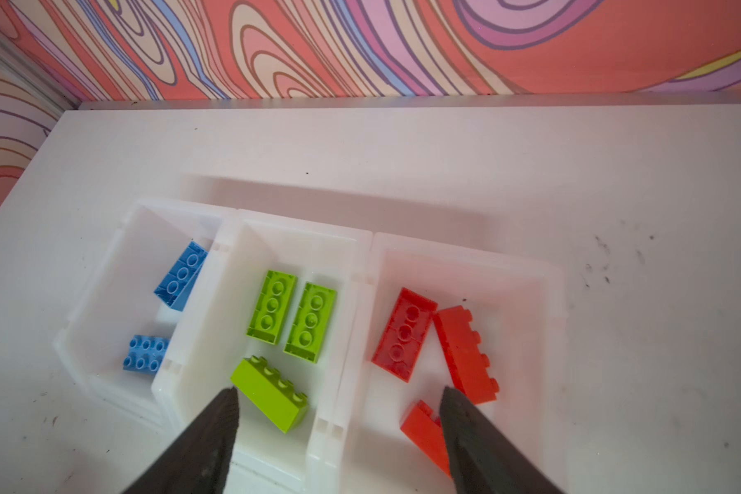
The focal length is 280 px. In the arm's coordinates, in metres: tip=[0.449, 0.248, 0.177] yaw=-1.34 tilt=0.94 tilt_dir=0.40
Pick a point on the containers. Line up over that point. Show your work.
Containers: pixel (367, 239)
Going straight down, the gripper lands at: (375, 394)
Offset right in the picture ≈ 0.007 m (as if seen from straight overhead; perspective puts the point's pixel left of the landing spot)
Offset up in the picture ≈ 0.097 m
Picture right, in the arm's axes = (cos(yaw), sin(yaw)) = (cos(-1.34), sin(-1.34)) = (0.229, -0.973)
Picture up, in the arm's axes = (-sin(yaw), cos(yaw)) = (0.973, 0.229)
Move = offset right * picture right + offset up * picture up = 0.007 * (0.229, -0.973) + 0.097 * (0.973, 0.229) = (0.096, 0.015) m
Goal = tip + move = (0.449, 0.248) + (0.096, 0.015) = (0.545, 0.263) m
Distance to move = sqrt(0.096^2 + 0.015^2) = 0.097 m
Already lined up (within 0.02 m)? 0.097 >= 0.02, so no
